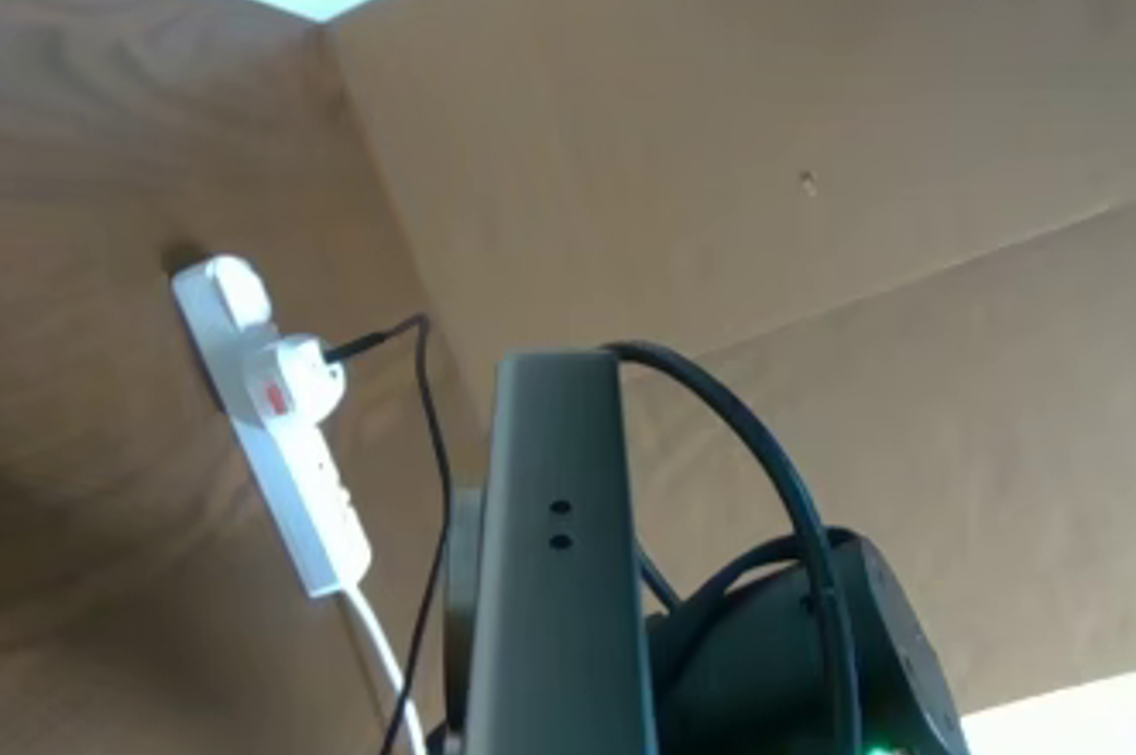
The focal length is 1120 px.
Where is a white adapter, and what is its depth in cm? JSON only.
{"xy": [279, 389], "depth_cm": 62.5}
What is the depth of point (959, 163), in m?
0.934
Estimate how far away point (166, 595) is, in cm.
53.7
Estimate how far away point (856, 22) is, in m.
0.926
